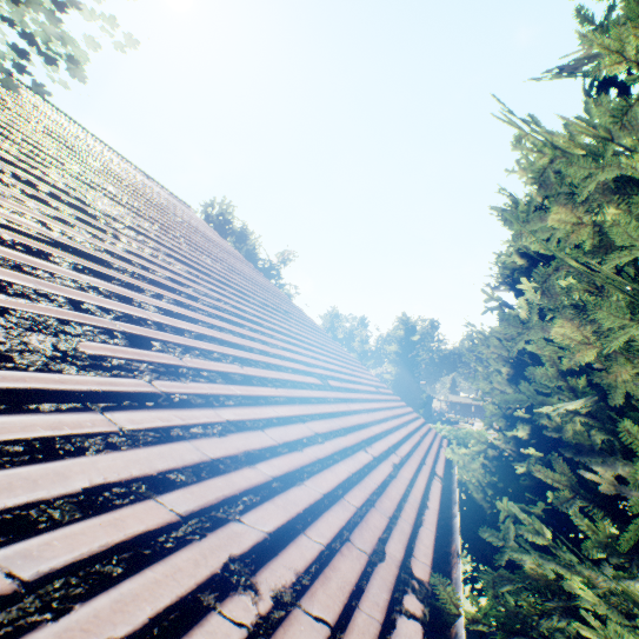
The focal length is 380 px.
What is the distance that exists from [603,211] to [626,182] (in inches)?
6.8

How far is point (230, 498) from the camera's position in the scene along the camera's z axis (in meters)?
1.57

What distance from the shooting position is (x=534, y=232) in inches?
114

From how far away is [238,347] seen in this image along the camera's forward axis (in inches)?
124

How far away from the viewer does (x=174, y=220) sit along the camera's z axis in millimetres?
5519

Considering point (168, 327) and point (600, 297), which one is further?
point (168, 327)

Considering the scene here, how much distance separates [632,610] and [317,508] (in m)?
1.82

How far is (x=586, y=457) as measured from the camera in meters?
2.39

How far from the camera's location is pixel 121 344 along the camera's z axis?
1.88 m

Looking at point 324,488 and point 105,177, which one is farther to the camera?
point 105,177

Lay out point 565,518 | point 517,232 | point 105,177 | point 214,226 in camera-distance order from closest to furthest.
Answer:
point 517,232, point 105,177, point 565,518, point 214,226

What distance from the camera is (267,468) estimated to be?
1.97m

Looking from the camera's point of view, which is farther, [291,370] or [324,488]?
[291,370]

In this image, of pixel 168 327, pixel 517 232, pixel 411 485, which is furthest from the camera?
pixel 411 485

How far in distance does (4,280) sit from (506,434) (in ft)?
26.8

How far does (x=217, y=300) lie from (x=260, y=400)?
5.04 feet

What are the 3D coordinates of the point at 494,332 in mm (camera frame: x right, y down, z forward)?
(3831, 276, 7977)

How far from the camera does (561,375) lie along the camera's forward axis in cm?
226

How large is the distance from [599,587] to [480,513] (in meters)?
5.15

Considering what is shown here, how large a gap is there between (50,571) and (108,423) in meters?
0.56

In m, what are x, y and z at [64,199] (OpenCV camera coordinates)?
(-1.85, -0.88, 2.85)

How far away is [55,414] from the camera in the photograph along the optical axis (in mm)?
1262

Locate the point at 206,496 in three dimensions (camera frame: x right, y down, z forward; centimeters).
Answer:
(-42, 67, 148)
